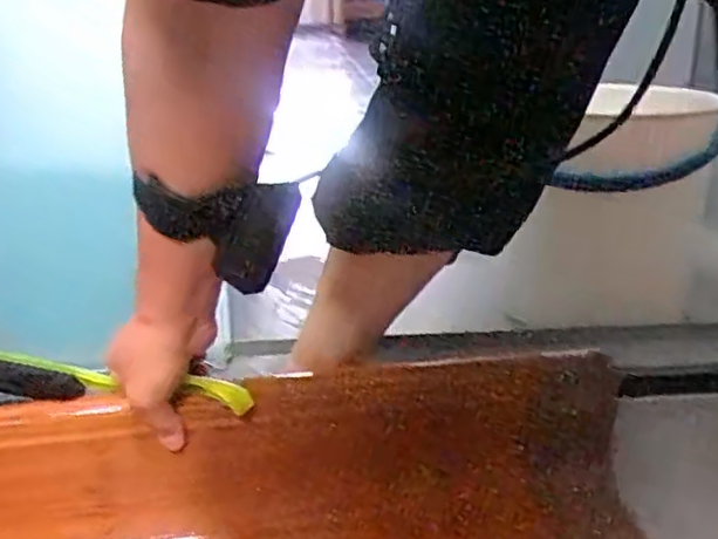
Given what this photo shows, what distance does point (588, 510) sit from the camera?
1.956 ft

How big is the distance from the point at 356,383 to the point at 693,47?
2.633 feet

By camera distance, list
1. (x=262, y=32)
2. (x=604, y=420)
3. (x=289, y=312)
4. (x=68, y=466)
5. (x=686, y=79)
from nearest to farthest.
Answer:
(x=262, y=32) < (x=68, y=466) < (x=604, y=420) < (x=289, y=312) < (x=686, y=79)

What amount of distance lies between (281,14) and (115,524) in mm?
407

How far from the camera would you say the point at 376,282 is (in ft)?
2.15

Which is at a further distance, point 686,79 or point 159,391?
point 686,79

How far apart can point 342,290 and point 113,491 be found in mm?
246

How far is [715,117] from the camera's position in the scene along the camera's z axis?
0.83 metres

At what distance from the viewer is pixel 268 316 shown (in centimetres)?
98.4

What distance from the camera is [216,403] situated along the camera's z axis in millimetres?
587

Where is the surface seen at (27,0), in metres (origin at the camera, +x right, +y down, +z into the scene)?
(-0.283, -0.230, 0.644)

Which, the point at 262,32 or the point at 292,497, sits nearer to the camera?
the point at 262,32

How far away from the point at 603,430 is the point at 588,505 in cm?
6.6

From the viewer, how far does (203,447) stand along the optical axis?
589 mm

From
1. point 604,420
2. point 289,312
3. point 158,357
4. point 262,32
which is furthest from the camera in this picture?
point 289,312

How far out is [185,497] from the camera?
23.21 inches

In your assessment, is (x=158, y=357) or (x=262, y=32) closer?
(x=262, y=32)

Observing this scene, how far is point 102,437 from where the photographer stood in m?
0.58

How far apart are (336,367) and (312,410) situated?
0.04 metres

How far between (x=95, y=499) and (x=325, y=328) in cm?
22.8

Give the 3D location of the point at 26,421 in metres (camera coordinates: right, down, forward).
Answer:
(-0.254, 0.116, 0.574)

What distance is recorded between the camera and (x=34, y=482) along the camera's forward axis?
0.57m

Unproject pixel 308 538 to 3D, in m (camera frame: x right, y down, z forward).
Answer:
(-0.038, 0.204, 0.584)
